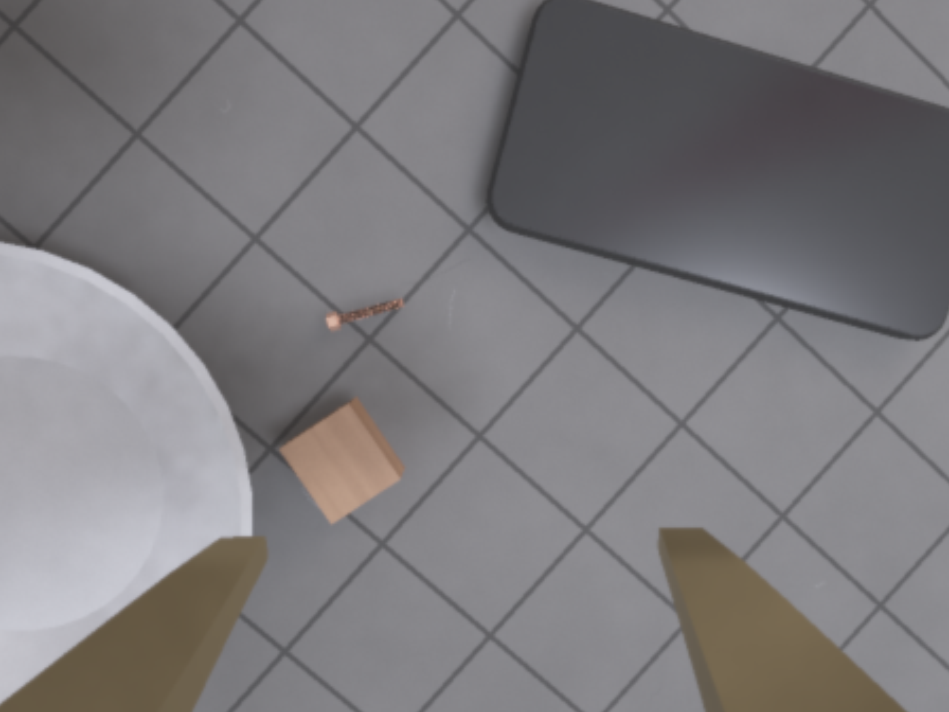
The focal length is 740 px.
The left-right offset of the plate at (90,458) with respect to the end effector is 11cm to the left.
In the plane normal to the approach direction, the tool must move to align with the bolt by 4cm to the left and 1cm up.
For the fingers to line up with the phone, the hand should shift 7cm to the right.
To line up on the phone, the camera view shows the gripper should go up.
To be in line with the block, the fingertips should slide 4cm to the left.
